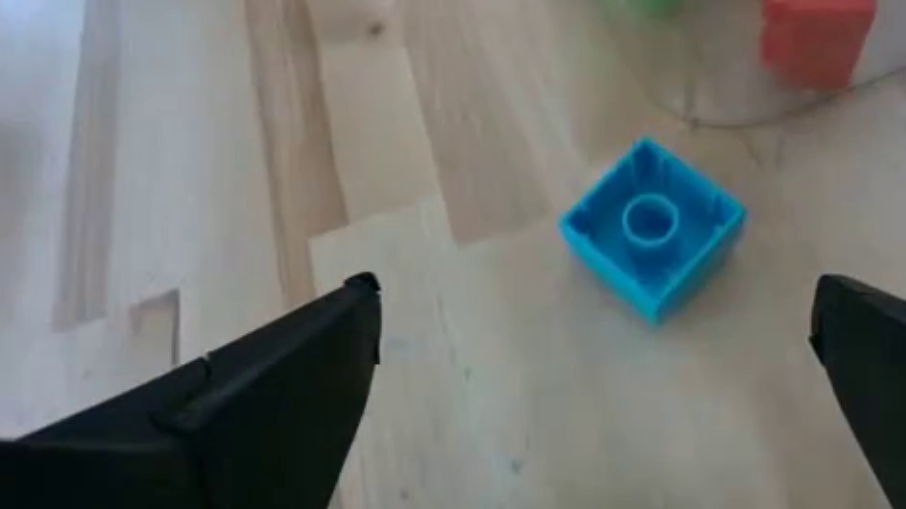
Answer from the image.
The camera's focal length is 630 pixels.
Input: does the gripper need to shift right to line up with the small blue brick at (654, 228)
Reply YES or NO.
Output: YES
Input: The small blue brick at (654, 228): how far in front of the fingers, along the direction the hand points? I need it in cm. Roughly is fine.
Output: 5 cm
